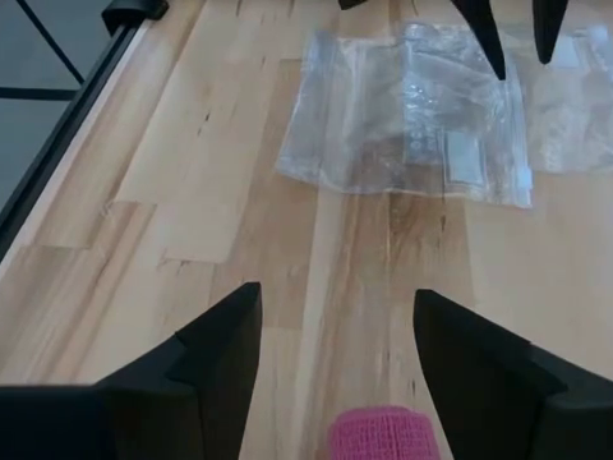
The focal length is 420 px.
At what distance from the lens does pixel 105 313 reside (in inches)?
8.70

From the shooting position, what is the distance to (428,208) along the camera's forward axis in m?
0.25

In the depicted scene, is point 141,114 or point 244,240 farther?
point 141,114

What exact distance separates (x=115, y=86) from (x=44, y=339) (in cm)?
21.0

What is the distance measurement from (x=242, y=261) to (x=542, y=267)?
0.536ft

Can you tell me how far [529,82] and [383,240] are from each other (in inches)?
7.04

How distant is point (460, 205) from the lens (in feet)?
0.81

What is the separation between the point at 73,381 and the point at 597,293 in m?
0.27

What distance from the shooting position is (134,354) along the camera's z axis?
8.17 inches

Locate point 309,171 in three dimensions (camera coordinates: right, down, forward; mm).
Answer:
(2, -38, 269)

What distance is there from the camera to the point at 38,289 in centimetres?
23.1

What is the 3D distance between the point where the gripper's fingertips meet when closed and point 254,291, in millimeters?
24

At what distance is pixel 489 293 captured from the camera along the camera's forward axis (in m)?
0.22

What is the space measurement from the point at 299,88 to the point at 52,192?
188mm

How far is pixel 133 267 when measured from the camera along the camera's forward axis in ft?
0.77

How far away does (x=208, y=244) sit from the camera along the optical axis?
0.24m

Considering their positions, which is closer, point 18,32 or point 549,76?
point 549,76

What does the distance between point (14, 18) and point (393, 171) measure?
251.0 centimetres

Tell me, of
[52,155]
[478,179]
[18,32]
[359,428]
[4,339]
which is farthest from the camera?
[18,32]

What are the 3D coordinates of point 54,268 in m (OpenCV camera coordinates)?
(-0.147, 0.023, 0.238)

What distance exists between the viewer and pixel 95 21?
6.395ft

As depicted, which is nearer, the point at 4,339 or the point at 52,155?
the point at 4,339

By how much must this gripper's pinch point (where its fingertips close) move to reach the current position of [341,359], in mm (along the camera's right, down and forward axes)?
(8, 44, 92)

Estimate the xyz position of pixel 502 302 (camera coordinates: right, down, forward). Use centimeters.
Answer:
(10.1, 3.7, 21.3)

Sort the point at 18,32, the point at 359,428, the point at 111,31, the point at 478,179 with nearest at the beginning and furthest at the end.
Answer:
the point at 359,428 → the point at 478,179 → the point at 111,31 → the point at 18,32

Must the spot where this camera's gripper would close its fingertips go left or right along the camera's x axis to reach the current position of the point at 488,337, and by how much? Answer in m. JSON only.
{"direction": "right", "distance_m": 0.024}

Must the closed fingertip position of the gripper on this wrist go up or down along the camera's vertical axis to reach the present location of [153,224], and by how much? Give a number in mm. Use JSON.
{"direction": "up", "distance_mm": 23}
